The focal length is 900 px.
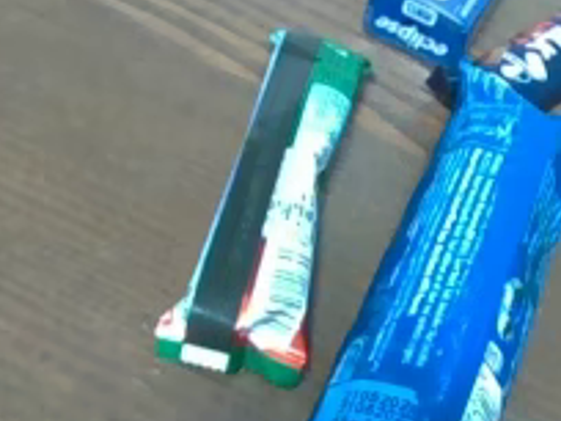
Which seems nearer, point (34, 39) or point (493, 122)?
point (493, 122)

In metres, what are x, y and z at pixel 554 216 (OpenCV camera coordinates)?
(0.083, 0.002, 0.264)

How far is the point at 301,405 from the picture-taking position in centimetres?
23.7

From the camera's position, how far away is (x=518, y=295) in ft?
0.74

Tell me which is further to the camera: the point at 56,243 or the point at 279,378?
the point at 56,243

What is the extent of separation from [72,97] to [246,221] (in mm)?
80

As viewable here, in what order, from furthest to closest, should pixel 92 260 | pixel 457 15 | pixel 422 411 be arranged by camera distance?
pixel 457 15 → pixel 92 260 → pixel 422 411

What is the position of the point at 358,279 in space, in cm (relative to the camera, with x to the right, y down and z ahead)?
(2.4, 2.1, 26.8)

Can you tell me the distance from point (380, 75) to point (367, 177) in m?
0.05

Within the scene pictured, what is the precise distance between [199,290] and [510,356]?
0.08 metres

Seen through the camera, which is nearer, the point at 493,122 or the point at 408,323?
the point at 408,323

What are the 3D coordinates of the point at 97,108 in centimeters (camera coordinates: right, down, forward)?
(-5.6, -3.1, 29.6)

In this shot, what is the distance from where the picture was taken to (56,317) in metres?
0.24

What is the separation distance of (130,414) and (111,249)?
5.2cm

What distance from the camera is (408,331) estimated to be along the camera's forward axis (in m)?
0.21

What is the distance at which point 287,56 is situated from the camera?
0.30 metres

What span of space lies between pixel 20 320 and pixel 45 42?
110 mm

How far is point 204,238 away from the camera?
0.27m

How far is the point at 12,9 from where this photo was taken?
0.32 meters

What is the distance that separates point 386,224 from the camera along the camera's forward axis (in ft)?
0.94

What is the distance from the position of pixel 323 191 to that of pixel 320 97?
0.03m

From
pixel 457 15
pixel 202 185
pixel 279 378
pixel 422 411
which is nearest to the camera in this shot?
pixel 422 411

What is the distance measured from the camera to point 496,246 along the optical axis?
0.747 ft
